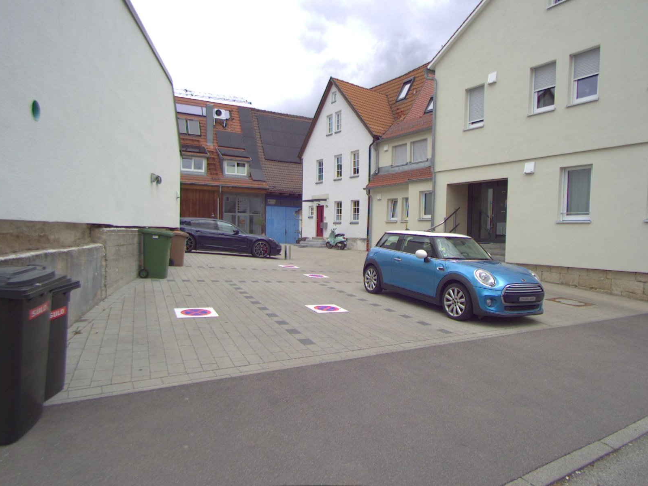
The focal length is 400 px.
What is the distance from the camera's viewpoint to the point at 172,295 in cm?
684

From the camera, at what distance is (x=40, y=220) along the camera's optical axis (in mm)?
4823

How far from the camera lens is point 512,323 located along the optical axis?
6.41 m

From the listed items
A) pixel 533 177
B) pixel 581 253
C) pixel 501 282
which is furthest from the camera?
pixel 533 177

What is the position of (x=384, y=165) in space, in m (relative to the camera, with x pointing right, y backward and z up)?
(3.18, -20.79, 3.90)

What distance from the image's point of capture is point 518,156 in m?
12.0

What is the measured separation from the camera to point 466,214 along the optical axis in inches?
590

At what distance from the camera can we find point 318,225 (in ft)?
84.9

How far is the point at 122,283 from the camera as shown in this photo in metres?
7.64

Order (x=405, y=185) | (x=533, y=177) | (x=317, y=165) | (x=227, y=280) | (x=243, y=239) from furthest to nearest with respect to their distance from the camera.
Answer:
(x=317, y=165) > (x=405, y=185) > (x=243, y=239) > (x=533, y=177) > (x=227, y=280)

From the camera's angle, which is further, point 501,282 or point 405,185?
point 405,185

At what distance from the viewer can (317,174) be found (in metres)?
26.2

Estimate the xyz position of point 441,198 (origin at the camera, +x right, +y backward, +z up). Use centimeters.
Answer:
(425, -1442, 156)

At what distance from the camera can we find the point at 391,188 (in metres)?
19.9

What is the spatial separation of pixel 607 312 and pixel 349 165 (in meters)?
16.8

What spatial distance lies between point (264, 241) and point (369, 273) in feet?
27.2

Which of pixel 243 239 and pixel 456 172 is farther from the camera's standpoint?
pixel 243 239

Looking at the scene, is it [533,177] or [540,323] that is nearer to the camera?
[540,323]

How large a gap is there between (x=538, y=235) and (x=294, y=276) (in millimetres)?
7143

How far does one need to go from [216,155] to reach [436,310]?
28.9 metres

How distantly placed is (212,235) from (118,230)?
27.2ft

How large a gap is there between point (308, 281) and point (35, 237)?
5.68 meters

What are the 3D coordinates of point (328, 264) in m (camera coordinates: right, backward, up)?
(0.17, -14.66, -0.75)
